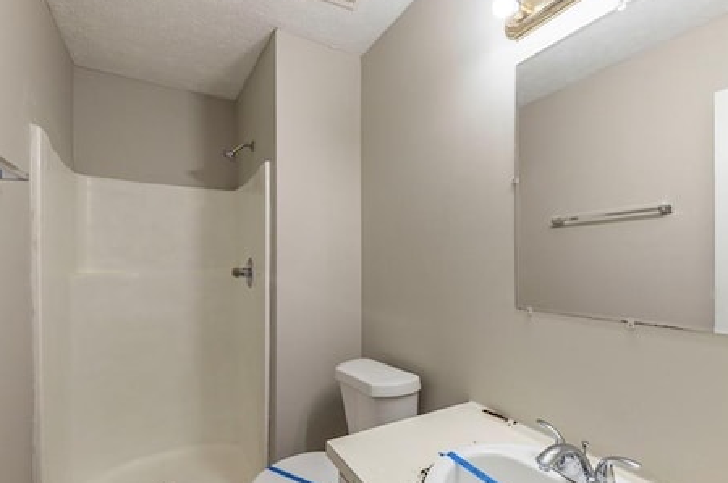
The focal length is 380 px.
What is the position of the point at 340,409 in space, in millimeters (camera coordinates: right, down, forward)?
(-108, 827, 1784)

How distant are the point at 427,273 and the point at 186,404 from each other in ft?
5.97

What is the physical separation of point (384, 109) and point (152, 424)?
2179 mm

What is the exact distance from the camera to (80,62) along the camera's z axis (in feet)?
7.03

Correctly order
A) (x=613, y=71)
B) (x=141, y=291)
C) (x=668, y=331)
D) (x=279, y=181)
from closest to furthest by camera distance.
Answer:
(x=668, y=331), (x=613, y=71), (x=279, y=181), (x=141, y=291)

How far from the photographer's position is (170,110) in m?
2.41

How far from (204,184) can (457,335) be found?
76.8 inches

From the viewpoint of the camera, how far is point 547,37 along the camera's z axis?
100cm

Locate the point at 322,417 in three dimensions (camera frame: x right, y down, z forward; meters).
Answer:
(-0.19, 0.84, 1.74)

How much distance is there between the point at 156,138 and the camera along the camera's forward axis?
7.80 feet

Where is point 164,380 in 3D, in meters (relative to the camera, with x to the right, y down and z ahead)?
(-1.18, 0.84, 2.26)

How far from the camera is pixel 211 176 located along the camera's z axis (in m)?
2.53

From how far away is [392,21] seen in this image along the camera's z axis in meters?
1.68

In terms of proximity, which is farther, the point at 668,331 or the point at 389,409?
the point at 389,409

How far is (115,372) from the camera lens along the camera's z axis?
2146 mm

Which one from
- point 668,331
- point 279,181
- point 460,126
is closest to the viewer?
point 668,331

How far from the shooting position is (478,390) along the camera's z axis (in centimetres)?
115

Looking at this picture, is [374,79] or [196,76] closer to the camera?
[374,79]

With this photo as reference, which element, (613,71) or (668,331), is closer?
(668,331)

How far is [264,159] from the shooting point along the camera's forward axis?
75.1 inches

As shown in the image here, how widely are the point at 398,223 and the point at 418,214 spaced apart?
141 millimetres

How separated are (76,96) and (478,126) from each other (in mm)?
2183

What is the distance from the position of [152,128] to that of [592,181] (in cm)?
239
